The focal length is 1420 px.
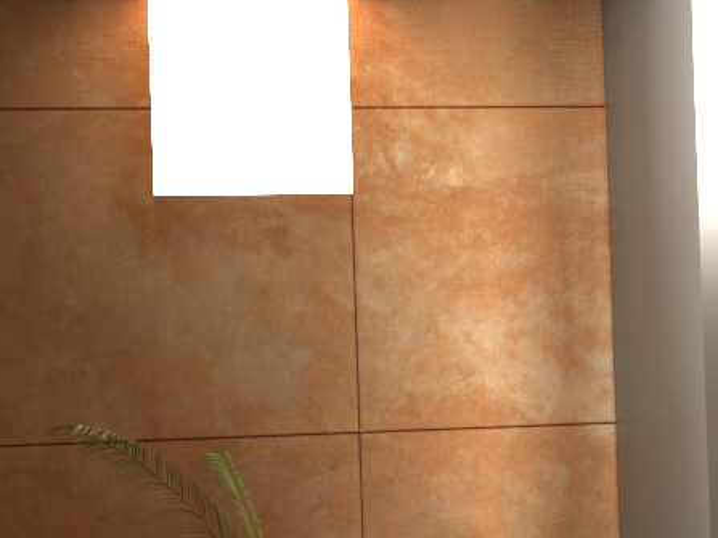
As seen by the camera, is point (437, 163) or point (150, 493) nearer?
point (150, 493)

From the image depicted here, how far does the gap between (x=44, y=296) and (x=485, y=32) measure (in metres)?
1.56

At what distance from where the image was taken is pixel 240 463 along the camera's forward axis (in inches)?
164

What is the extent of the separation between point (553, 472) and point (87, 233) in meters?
1.59

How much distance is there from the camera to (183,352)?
414 cm

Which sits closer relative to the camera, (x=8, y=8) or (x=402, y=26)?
(x=8, y=8)

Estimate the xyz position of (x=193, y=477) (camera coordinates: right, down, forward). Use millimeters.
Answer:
(-482, 610, 4118)

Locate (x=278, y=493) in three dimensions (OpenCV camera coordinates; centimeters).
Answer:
(-24, 66, 418)

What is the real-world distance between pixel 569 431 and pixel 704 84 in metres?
1.23

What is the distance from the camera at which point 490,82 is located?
175 inches

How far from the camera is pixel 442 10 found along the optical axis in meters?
4.42

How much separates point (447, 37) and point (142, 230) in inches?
43.4

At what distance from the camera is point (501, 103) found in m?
4.45

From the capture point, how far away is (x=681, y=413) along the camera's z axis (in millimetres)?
4057

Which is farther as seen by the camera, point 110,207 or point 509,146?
point 509,146

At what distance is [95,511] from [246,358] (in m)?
0.63

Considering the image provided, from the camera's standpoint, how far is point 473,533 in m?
4.33

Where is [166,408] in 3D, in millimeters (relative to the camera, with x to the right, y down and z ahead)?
(-561, 407, 4114)

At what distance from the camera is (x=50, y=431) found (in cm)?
402

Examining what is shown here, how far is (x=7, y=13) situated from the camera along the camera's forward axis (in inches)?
161

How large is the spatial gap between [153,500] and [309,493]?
465 mm
